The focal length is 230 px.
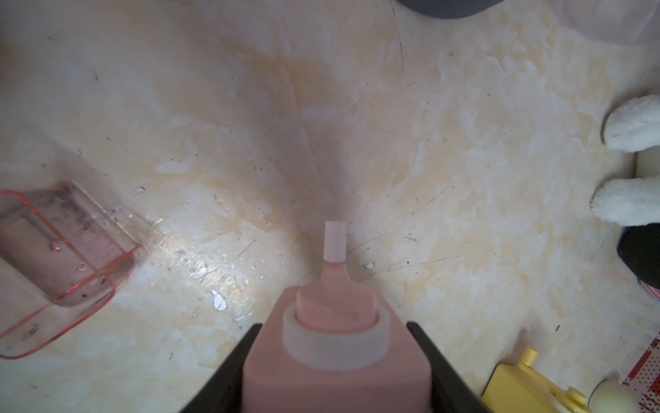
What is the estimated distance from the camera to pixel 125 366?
0.154 m

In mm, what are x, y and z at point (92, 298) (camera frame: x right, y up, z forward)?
(-145, -53, 139)

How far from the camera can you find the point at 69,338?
14.0 centimetres

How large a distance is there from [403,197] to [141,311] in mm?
202

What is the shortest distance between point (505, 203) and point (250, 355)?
0.871ft

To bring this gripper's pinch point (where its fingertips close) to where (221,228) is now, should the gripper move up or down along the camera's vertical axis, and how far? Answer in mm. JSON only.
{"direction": "up", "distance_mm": 35}

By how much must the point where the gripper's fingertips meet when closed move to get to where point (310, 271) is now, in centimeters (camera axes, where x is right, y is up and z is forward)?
(-1.8, 0.1, 8.8)

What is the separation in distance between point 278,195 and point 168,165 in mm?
67

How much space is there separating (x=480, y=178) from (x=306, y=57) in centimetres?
18.4

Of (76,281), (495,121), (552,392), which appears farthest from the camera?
(552,392)

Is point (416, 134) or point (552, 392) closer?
point (416, 134)

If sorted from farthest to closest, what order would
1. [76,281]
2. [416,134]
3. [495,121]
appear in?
1. [495,121]
2. [416,134]
3. [76,281]

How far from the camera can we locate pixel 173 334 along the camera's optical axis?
0.159 m

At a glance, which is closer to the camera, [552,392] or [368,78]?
[368,78]

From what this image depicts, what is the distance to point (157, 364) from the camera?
0.525ft

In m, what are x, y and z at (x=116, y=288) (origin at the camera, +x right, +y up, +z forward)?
(-0.133, -0.049, 0.142)

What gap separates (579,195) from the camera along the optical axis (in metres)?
0.277

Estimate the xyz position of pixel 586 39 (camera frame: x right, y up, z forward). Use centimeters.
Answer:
(24.9, 15.2, 22.8)

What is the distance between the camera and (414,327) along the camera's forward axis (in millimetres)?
181

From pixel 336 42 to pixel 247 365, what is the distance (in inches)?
6.71

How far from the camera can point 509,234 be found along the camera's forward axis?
25.0 centimetres

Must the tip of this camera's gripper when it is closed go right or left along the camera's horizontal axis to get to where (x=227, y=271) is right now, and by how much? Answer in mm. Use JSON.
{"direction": "left", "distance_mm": 74}

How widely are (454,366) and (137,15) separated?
38.7 centimetres

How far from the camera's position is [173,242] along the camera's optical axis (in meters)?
0.147

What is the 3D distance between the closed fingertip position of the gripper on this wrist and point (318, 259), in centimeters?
8.9

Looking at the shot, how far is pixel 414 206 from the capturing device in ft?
0.663

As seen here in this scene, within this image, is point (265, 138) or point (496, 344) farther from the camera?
point (496, 344)
